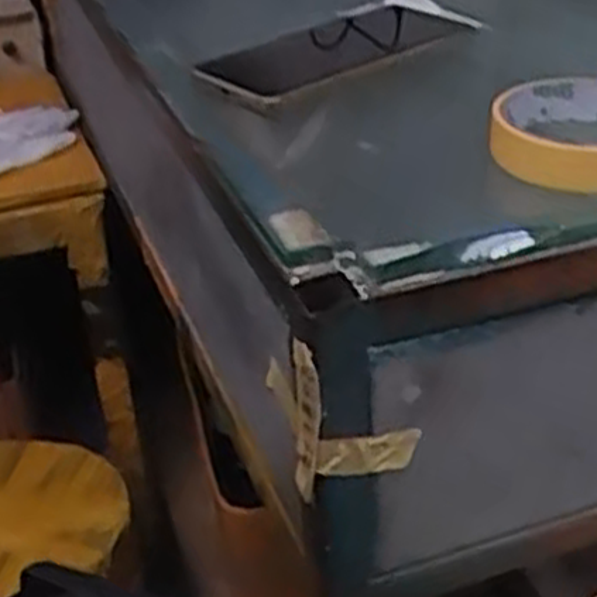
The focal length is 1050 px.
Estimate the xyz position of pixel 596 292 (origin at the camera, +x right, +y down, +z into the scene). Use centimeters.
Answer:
(13.0, -0.2, 45.5)

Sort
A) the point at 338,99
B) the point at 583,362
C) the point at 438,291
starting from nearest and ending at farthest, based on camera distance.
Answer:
the point at 438,291
the point at 583,362
the point at 338,99

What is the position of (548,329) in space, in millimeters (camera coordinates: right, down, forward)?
(110, 14, 459)

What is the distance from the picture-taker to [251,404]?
549 millimetres

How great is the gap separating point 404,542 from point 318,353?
12.0 centimetres

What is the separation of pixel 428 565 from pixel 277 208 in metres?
0.187

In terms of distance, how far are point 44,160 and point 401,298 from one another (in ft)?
2.012

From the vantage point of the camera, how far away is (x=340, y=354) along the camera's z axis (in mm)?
421

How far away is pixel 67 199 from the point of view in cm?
91.3

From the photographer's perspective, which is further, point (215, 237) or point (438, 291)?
point (215, 237)

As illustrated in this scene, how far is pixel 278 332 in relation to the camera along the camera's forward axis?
0.462m

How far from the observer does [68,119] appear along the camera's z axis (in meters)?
0.999

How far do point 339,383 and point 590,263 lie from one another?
0.119 m

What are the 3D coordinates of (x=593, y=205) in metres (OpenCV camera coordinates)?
(0.129, -0.041, 0.454)

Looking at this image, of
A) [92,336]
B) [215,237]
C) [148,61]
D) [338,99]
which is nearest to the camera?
[215,237]

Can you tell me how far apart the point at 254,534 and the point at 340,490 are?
410 millimetres

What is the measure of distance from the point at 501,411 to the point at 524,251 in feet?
0.281

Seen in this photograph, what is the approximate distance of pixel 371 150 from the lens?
87.8 cm

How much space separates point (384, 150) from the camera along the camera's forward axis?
34.15 inches

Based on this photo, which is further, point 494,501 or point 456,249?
point 494,501

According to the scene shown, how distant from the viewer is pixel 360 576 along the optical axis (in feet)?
1.594

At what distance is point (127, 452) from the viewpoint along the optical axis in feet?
3.475

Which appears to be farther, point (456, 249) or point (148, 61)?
point (148, 61)
